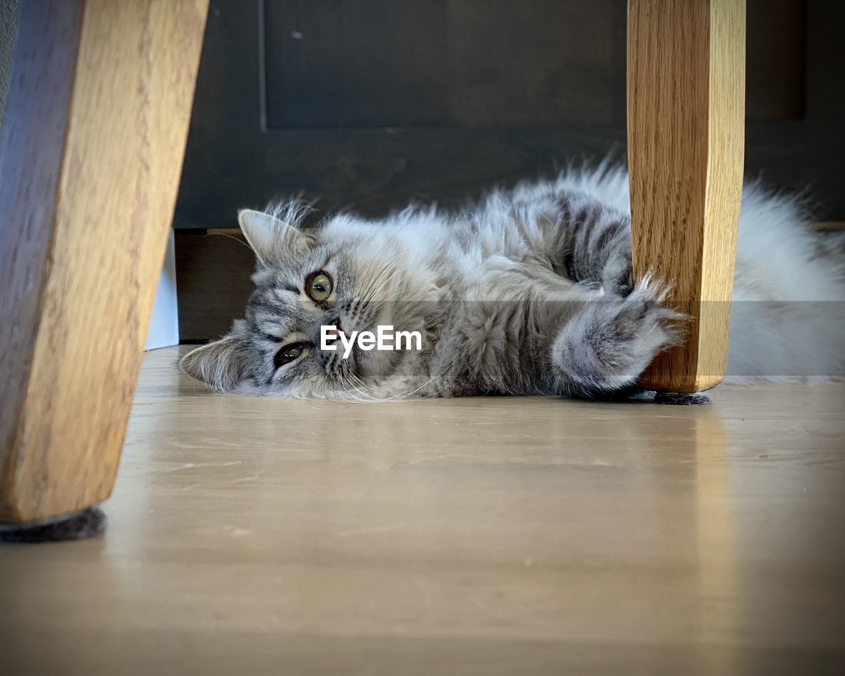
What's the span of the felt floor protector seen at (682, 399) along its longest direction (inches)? 1.2 inches
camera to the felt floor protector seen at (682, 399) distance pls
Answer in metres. 0.641 metres
